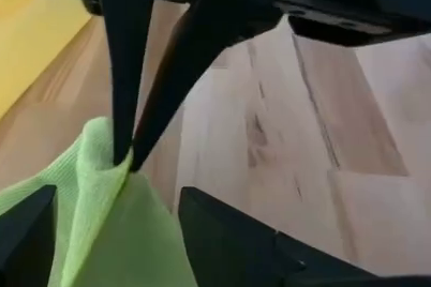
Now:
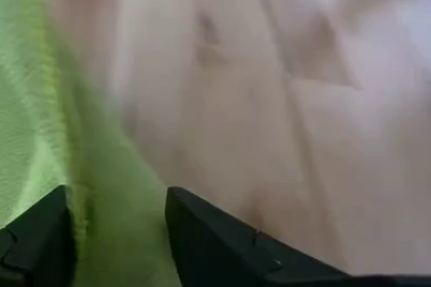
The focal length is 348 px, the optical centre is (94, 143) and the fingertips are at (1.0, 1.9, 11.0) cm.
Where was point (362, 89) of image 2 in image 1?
[409, 175]
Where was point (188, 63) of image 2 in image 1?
[240, 165]
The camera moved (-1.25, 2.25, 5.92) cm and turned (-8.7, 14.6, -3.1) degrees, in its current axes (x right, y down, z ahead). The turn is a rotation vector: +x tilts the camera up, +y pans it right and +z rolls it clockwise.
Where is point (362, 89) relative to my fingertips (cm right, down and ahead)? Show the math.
Match in image 1: (409, 175)
Lens distortion: small
Without the rotation = (409, 175) rotated by (8.7, -14.6, 3.1) degrees = (274, 133)
Disparity in x = 274 - 362 = -88 px
Pixels from centre = 274 - 94 = 180 px
Depth = (focal length * move right - pixels from centre * move ahead) / disparity = (348 * (-1.25) - 180 * 5.92) / (-88) = (-435 - 1065.6) / (-88) = -1500.6 / (-88) = 17.1 cm
Right of the camera ~ 13.4 cm
Down from the camera ~ -2.7 cm
Offset = (right, down, depth) - fingertips = (13.4, -2.7, 17.1) - (1.0, 1.9, 11.0) = (12.4, -4.6, 6.1) cm
Between the fingers? no
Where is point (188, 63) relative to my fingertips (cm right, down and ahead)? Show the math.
Match in image 1: (240, 165)
Lens distortion: small
Without the rotation = (240, 165) rotated by (8.7, -14.6, 3.1) degrees = (144, 117)
Disparity in y = 117 - 63 = 54 px
Pixels from centre = 117 - 143 = -26 px
Depth = (focal length * move down - pixels from centre * move ahead) / disparity = (348 * 2.25 - (-26) * 5.92) / 54 = (783 - (-153.92)) / 54 = 936.92 / 54 = 17.4 cm
Right of the camera = (x - centre x) * depth / focal length = (188 - 94) * 17.4 / 348 = 4.7 cm
Down from the camera = (y - centre y) * depth / focal length = (63 - 143) * 17.4 / 348 = -4.0 cm
Offset = (right, down, depth) - fingertips = (4.7, -4.0, 17.4) - (1.0, 1.9, 11.0) = (3.7, -5.9, 6.4) cm
Between the fingers? no
